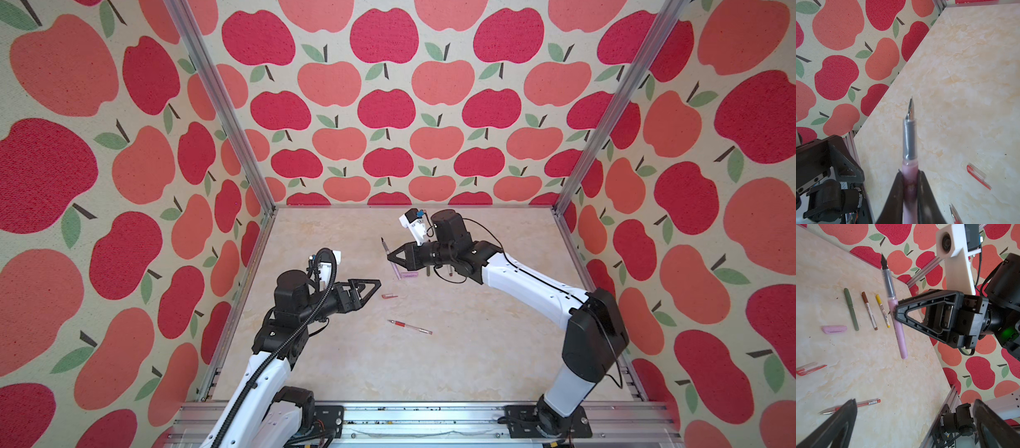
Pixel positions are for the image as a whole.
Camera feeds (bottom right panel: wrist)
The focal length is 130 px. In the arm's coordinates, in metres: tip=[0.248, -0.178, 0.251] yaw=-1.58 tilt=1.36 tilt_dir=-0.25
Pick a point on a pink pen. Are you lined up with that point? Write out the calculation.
Pink pen: pixel (901, 340)
Spot straight below the gripper: (800, 441)
Offset right in the image ≈ 0.004 m
Offset up in the image ≈ 0.080 m
Image right, in the arm's axes = (cos(yaw), sin(yaw)) = (cos(-1.58), sin(-1.58)) = (-0.009, -1.000)
Image up, in the arm's axes = (-sin(yaw), cos(yaw)) = (1.000, -0.009)
Move = offset right * image right + offset up * image up = 0.004 * (-0.009, -1.000) + 0.080 * (1.000, -0.009) = (0.080, -0.005) m
Goal = tip + move = (0.248, -0.178) + (0.080, -0.005) = (0.328, -0.183) m
Distance to move = sqrt(0.080^2 + (-0.005)^2) = 0.080 m
Lined up (within 0.02 m)? 0.080 >= 0.02, so no
